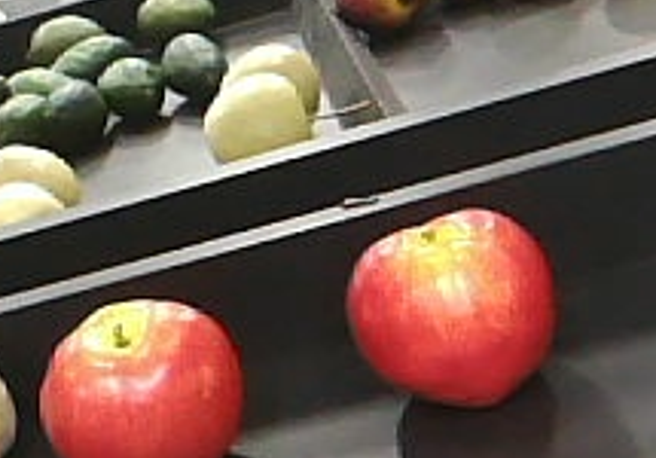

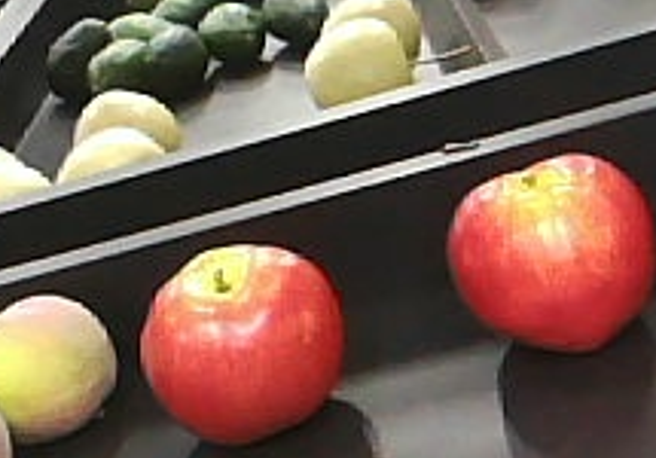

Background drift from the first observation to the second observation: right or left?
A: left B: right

B

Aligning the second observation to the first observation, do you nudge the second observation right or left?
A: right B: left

B

